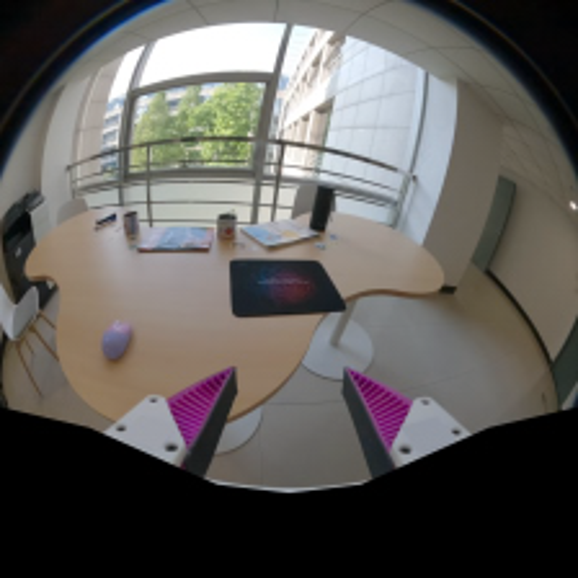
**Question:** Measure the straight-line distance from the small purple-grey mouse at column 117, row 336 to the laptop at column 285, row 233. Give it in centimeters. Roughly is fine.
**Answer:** 72

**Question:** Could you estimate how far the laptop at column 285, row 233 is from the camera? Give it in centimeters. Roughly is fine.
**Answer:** 90

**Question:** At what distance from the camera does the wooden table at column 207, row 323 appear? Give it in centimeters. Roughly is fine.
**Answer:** 47

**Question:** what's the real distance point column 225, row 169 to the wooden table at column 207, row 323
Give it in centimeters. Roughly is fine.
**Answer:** 187

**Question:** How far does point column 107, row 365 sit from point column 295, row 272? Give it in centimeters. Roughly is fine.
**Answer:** 57

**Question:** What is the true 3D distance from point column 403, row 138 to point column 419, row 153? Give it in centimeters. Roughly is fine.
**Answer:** 32

